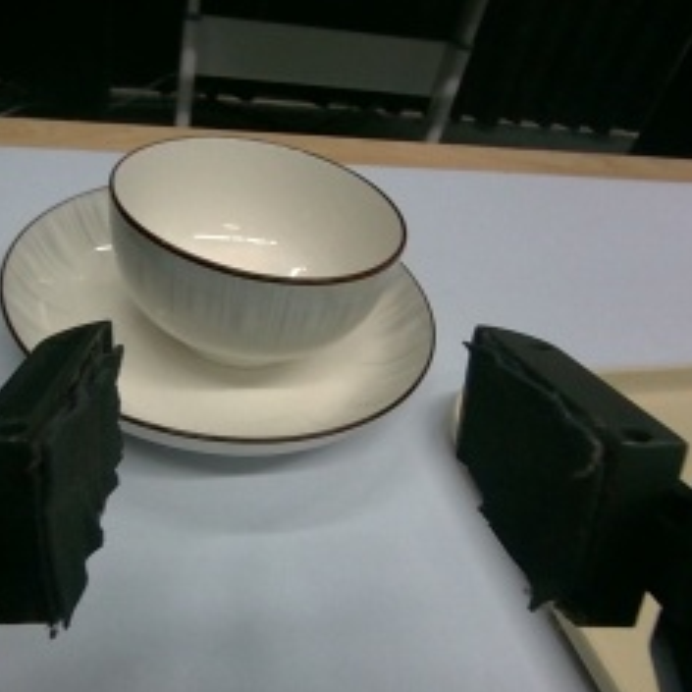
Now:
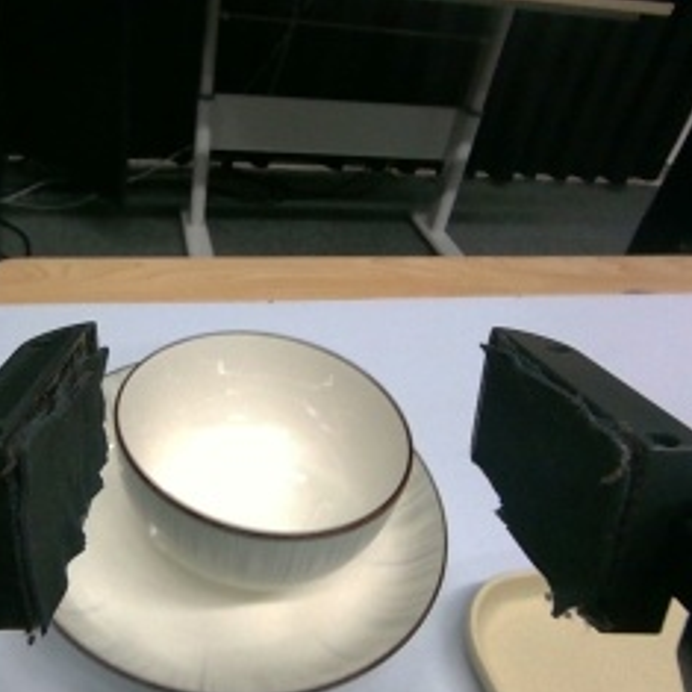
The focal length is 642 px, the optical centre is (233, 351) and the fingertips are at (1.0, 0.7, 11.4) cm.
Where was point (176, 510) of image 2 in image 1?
[173, 253]
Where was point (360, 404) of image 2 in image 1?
[355, 207]
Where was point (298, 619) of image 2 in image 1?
[287, 404]
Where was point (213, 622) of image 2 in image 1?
[205, 402]
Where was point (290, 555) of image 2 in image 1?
[285, 305]
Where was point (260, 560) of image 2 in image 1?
[255, 312]
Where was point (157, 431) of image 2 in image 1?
[152, 202]
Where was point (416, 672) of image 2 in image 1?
[402, 456]
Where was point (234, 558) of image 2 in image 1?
[229, 307]
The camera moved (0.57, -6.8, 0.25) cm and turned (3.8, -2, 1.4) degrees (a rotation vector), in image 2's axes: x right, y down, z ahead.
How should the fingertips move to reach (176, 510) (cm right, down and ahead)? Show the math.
Same point in image 1: (173, 253)
Lens distortion: small
Corrected for the turn = (173, 253) rotated by (-3.8, 2, -1.4) degrees = (194, 298)
Shift in y = 298 − 510 = -212 px
Pixels from centre = 298 − 351 = -53 px
Depth = (focal length × move down − pixels from centre × move ahead) ÷ shift = (642 × (-6.8) − (-53) × 0.25) ÷ (-212) = (-4365.6 − (-13.25)) ÷ (-212) = -4352.35 ÷ (-212) = 20.5 cm
Right of the camera = (x − centre x) × depth ÷ focal length = (176 − 233) × 20.5 ÷ 642 = -1.8 cm
Down from the camera = (y − centre y) × depth ÷ focal length = (510 − 351) × 20.5 ÷ 642 = 5.1 cm
From the fingertips = (right, down, depth) − fingertips = (-1.8, 5.1, 20.5) − (1.0, 0.7, 11.4) = (-2.8, 4.4, 9.1) cm
If I closed now, would that point be between the fingertips? no
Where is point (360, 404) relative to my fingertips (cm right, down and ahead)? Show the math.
Same point in image 1: (355, 207)
Lens distortion: small
Corrected for the turn = (355, 207) rotated by (-3.8, 2, -1.4) degrees = (374, 247)
Shift in y = 247 − 404 = -157 px
Pixels from centre = 247 − 351 = -104 px
Depth = (focal length × move down − pixels from centre × move ahead) ÷ shift = (642 × (-6.8) − (-104) × 0.25) ÷ (-157) = (-4365.6 − (-26)) ÷ (-157) = -4339.6 ÷ (-157) = 27.6 cm
Right of the camera = (x − centre x) × depth ÷ focal length = (360 − 233) × 27.6 ÷ 642 = 5.5 cm
Down from the camera = (y − centre y) × depth ÷ focal length = (404 − 351) × 27.6 ÷ 642 = 2.3 cm
From the fingertips = (right, down, depth) − fingertips = (5.5, 2.3, 27.6) − (1.0, 0.7, 11.4) = (4.5, 1.6, 16.2) cm
If I closed now, would that point be between the fingertips? no
